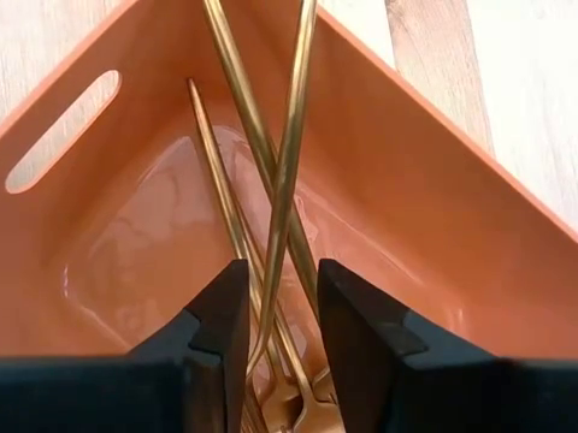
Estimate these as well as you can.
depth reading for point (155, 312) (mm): 171
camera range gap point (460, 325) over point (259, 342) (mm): 31
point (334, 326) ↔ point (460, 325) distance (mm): 124
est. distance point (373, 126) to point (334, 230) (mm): 65
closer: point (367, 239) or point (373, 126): point (373, 126)
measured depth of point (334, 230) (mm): 193
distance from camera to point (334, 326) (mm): 93
